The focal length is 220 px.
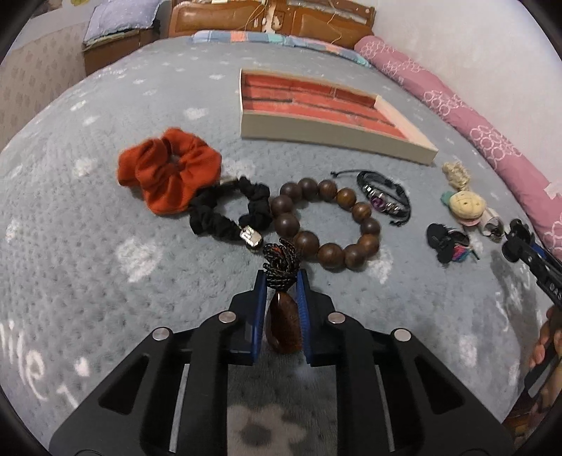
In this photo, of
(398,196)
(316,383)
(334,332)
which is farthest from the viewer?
(398,196)

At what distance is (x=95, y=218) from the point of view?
0.136 meters

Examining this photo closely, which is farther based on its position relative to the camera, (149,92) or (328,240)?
(149,92)

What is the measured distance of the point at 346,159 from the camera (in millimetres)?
255

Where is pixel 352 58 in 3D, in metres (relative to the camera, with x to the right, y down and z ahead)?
(0.515, -1.188, 1.164)

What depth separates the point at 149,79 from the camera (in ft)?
1.221

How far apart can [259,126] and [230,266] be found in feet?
0.538

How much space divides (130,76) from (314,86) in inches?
20.10

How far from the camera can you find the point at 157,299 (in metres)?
0.116

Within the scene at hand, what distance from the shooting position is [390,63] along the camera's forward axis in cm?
103.1

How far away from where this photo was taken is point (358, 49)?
1278mm

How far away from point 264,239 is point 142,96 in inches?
14.90

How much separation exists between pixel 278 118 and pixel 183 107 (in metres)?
0.170

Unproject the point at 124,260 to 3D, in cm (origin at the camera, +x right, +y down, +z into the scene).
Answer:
(-11.2, 2.7, 12.5)

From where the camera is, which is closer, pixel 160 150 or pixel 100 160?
pixel 160 150

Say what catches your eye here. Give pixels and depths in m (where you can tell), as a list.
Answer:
- black scrunchie [228, 214]
- orange scrunchie [168, 169]: 0.151 m
- amber teardrop pendant [283, 324]: 0.106 m

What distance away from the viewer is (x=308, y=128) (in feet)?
0.787

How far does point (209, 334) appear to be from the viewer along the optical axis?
0.064 metres
